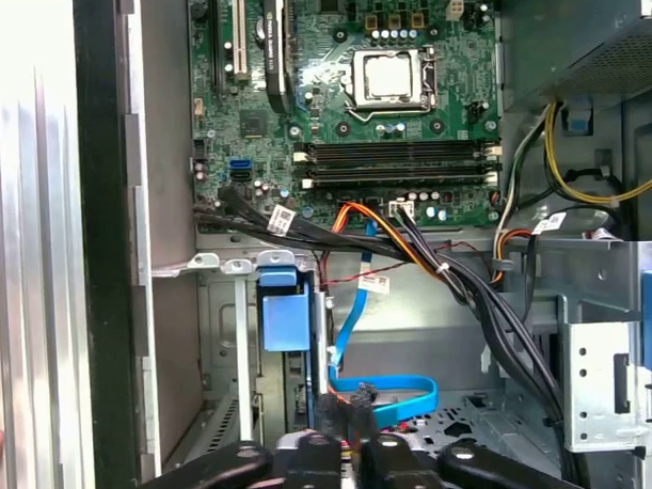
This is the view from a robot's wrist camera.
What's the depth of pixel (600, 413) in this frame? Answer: around 0.197 m
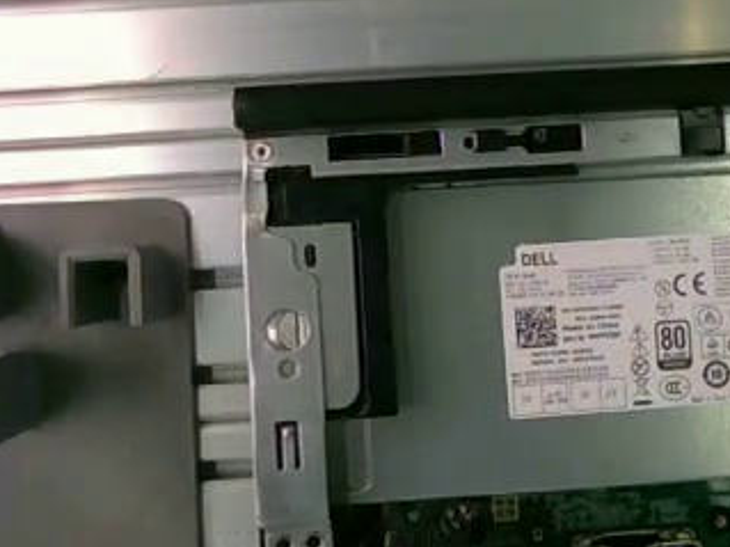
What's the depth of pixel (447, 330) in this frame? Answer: around 0.224 m
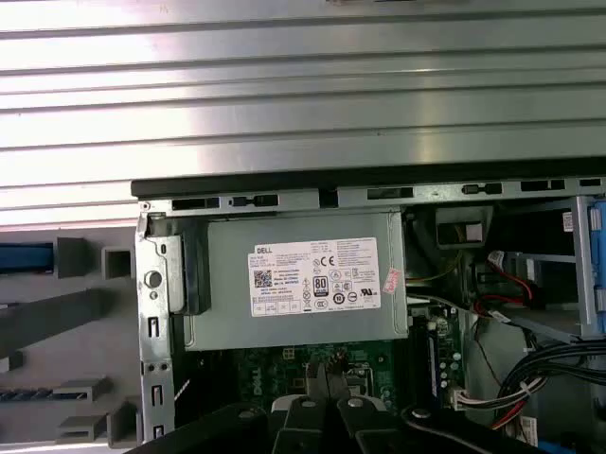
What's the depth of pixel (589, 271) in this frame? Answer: around 0.221 m
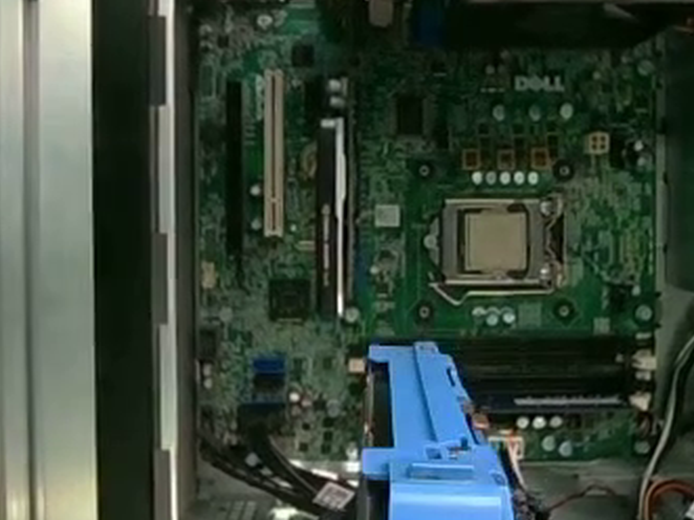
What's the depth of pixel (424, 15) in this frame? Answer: around 0.413 m
